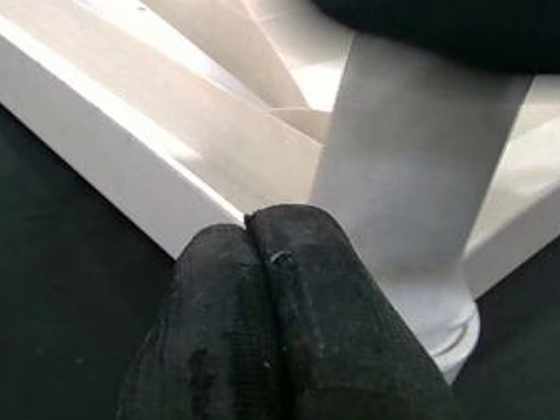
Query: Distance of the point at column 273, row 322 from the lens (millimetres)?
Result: Depth: 71 millimetres.
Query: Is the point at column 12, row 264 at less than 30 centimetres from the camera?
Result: yes
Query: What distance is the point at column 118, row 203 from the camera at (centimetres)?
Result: Depth: 22.0 centimetres.
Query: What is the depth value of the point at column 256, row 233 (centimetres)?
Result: 8.9 centimetres.
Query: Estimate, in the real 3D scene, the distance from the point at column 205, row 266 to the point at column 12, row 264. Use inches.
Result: Somewhere around 5.9 inches.
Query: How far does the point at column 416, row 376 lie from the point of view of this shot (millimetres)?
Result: The camera is 64 millimetres from the point at column 416, row 376.
